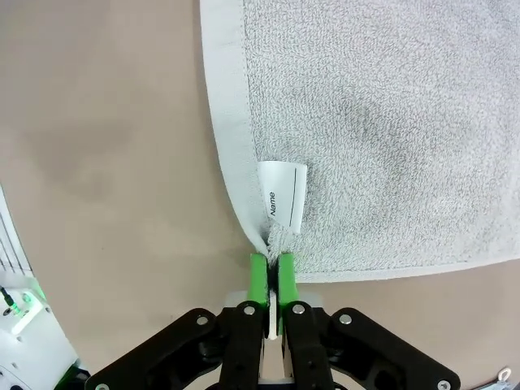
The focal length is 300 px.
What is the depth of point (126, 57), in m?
0.12
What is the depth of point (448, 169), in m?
0.14
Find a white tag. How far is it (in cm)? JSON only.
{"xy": [283, 195], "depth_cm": 14.5}
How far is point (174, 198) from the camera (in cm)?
15.2
